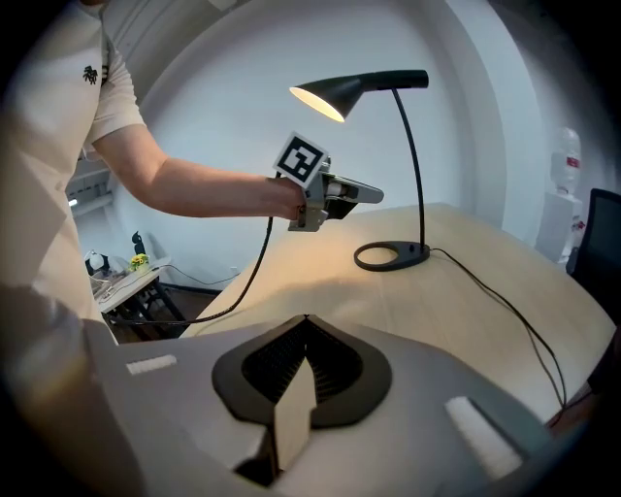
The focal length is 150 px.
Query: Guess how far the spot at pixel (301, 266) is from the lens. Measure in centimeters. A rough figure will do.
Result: approximately 43 centimeters
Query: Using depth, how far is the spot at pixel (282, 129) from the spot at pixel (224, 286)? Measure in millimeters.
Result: approximately 1546 millimeters
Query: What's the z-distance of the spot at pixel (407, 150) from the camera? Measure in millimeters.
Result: approximately 613 millimeters
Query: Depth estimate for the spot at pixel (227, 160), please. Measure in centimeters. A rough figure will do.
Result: approximately 84 centimeters
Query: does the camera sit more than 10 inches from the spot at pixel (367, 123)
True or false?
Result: true
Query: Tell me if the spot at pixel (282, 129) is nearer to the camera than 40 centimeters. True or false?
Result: false
